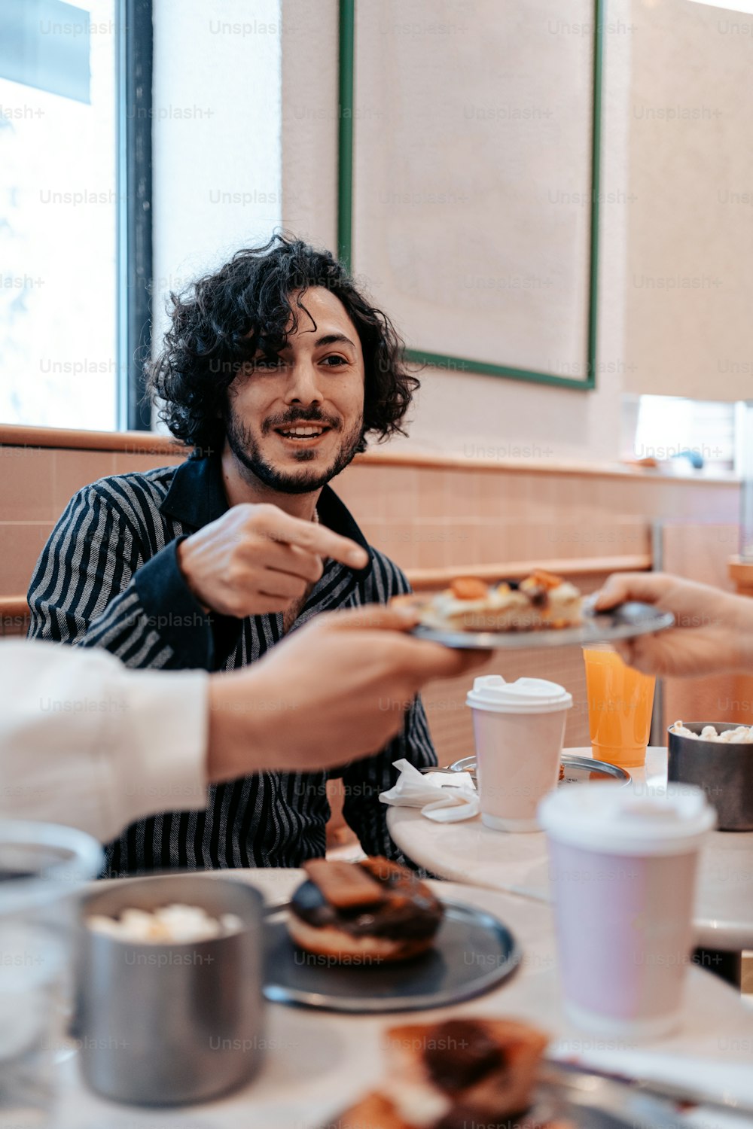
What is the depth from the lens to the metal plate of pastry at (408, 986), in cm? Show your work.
Edge pixels: (264, 973), (519, 947)
Physical span across the view ≈ 21.2 cm
Span in pixels = √((519 - 264)² + (973 - 947)²) = 256 px
Focal length ≈ 1010 px
Depth = focal length · physical span / span in pixels = 1010 · 21.2 / 256 = 83.6 cm
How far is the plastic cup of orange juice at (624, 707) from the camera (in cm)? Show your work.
Edge pixels: (610, 646), (620, 767)
Physical span across the view ≈ 19.6 cm
Span in pixels = √((620 - 610)² + (767 - 646)²) = 121 px
Depth = focal length · physical span / span in pixels = 1010 · 19.6 / 121 = 163.6 cm
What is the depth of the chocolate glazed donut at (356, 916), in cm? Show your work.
Edge pixels: (287, 909), (444, 909)
Physical span across the view ≈ 13.1 cm
Span in pixels = 444 - 287 = 157 px
Depth = focal length · physical span / span in pixels = 1010 · 13.1 / 157 = 84.3 cm
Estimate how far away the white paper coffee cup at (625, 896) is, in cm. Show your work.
Edge pixels: (625, 784), (625, 1036)
Physical span across the view ≈ 18.8 cm
Span in pixels = 1036 - 784 = 252 px
Depth = focal length · physical span / span in pixels = 1010 · 18.8 / 252 = 75.3 cm
